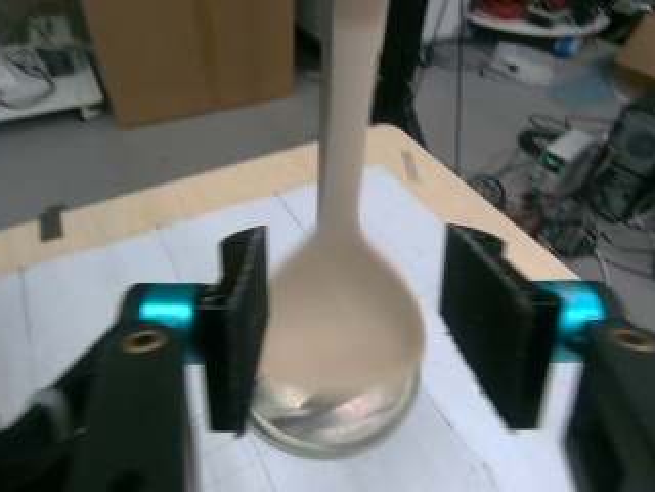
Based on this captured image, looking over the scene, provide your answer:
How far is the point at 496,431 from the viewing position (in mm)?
311

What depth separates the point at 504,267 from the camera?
0.082 metres

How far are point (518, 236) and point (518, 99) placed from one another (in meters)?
1.877

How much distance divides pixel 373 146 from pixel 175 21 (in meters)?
1.272

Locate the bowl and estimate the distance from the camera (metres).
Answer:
(342, 308), 0.210 metres

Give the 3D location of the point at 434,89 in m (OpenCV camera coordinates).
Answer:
(0.506, -0.742, 2.121)

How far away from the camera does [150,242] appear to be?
16.42 inches

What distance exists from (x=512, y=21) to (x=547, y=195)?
4.523ft

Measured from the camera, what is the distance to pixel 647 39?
79.74 inches

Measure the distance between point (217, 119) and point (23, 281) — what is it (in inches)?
60.33

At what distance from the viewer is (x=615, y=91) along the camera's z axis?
2.190 metres

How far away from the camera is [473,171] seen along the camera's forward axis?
1.671 m

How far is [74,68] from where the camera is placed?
1.805 metres

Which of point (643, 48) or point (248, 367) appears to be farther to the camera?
point (643, 48)

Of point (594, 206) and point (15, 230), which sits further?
point (594, 206)

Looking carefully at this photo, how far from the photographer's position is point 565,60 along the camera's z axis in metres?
2.428

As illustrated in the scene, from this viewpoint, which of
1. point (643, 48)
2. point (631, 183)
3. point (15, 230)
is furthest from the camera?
point (643, 48)

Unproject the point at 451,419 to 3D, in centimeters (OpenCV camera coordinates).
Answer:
(8.7, 12.2, 31.5)
